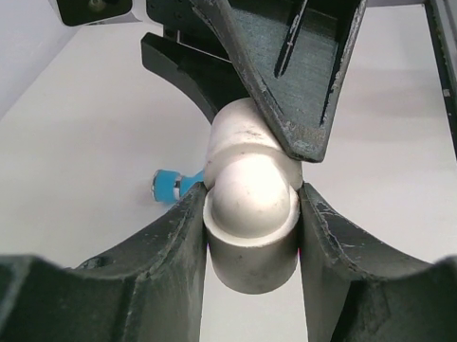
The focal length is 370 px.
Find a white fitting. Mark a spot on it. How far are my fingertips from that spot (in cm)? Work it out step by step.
Where the fingertips would meet: at (253, 193), depth ≈ 14.9 cm
White fitting: at (252, 180), depth ≈ 11.5 cm
Ahead = object depth − fingertip depth = 11.5 − 14.9 = -3.4 cm
Right of the fingertips ≈ 0.0 cm
Down from the fingertips ≈ -0.8 cm
Distance = √(ahead² + right² + down²) = √((-3.4)² + 0.0² + (-0.8)²) = 3.5 cm
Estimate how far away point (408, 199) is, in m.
0.40
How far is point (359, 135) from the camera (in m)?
0.47
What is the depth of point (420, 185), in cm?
40.5
